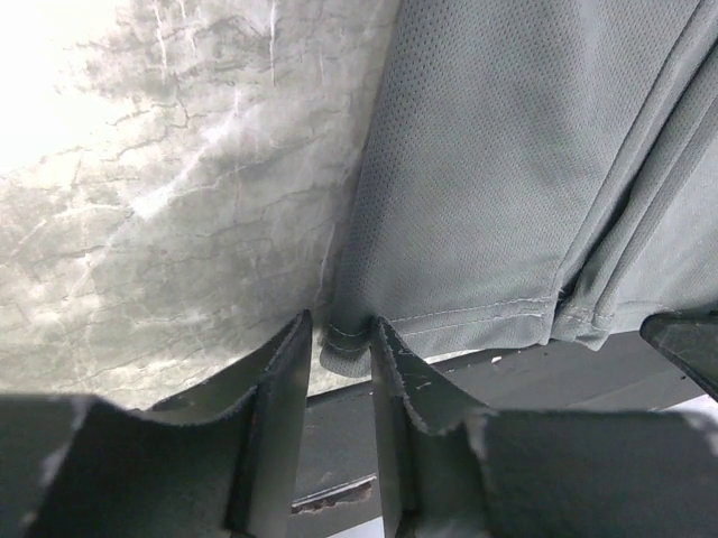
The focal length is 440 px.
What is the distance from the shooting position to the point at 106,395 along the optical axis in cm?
13.8

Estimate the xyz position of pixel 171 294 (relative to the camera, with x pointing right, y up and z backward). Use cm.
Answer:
(-5.3, -0.6, -12.6)

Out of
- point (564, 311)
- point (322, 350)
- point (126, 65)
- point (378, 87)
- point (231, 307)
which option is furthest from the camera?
point (564, 311)

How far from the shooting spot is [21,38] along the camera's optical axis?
82 mm

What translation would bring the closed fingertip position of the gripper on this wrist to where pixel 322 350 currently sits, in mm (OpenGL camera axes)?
(-7, -11, -11)

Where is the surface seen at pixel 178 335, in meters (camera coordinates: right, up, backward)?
(-0.055, -0.020, -0.135)

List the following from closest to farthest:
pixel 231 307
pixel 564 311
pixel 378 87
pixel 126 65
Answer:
pixel 126 65 < pixel 378 87 < pixel 231 307 < pixel 564 311

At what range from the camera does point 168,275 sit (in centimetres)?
12.2

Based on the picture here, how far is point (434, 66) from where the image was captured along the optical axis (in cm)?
10.9

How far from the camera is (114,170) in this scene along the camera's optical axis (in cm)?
10.1

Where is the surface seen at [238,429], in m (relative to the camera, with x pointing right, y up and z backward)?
(-0.017, -0.023, -0.064)

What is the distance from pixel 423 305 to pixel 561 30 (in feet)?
0.303

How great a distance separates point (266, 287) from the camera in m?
0.137

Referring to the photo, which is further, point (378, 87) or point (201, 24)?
point (378, 87)

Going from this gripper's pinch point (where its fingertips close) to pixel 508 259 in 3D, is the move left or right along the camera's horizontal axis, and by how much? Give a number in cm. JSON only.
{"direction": "right", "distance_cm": 6.0}

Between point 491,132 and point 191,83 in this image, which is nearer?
point 191,83

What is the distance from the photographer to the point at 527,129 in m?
0.129

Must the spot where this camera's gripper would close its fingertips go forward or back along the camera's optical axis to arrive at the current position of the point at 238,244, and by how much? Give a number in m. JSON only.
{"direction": "back", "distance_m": 0.025}

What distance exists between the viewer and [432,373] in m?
0.094

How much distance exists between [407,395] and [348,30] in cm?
8.3

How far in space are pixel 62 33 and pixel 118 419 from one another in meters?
0.082

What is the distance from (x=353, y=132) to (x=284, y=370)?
0.064 meters

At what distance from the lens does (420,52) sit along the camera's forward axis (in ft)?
0.348

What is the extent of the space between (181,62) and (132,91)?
12mm

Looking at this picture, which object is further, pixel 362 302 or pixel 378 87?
pixel 362 302

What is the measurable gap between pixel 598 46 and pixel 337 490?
0.704 ft

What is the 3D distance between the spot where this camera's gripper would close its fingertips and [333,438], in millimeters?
74
